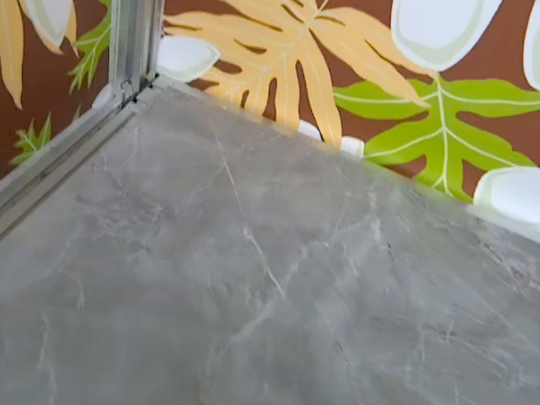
Prompt: Is it more than 30 cm from the camera to the point at (502, 223)?
Response: Yes.

Prompt: What is the direct line distance between the point at (108, 279) and the point at (126, 327), in centimeters?
Response: Roughly 3.7 cm.

Prompt: Estimate depth: the point at (49, 198). Report lengths in centimeters.
Response: Roughly 41.3 cm.

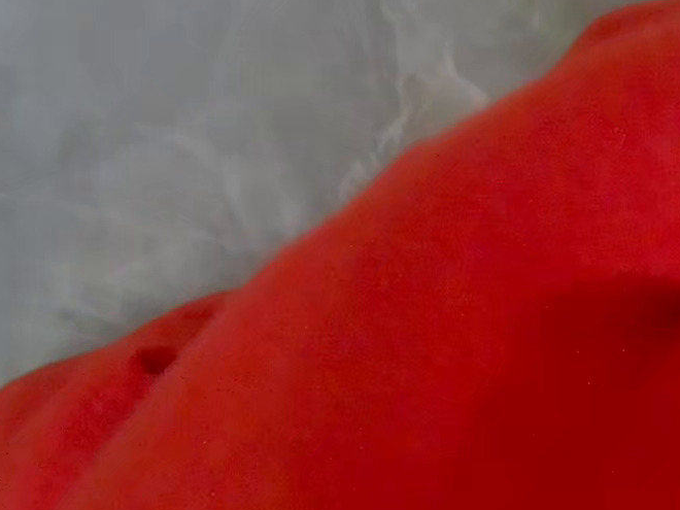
Prompt: Is it more than 8 cm from the camera to the point at (48, 315)?
Response: Yes.

Prompt: What is the direct line distance between the point at (33, 228) and the point at (535, 28), in centimeters?
Response: Roughly 12.1 cm.

Prompt: Estimate depth: the point at (535, 28). Report lengths in centimeters.
Response: Roughly 17.8 cm.

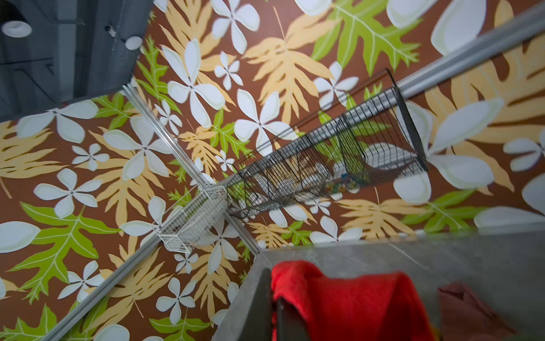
Prompt: Is it more than 30 cm from the camera to the point at (160, 263)?
Response: Yes.

Prompt: What is the direct line distance between the point at (260, 196) and the point at (185, 310), in centimeters?
Response: Roughly 50.8 cm.

Prompt: Estimate depth: the point at (127, 324). Report lengths in centimeters.
Response: Roughly 62.5 cm.

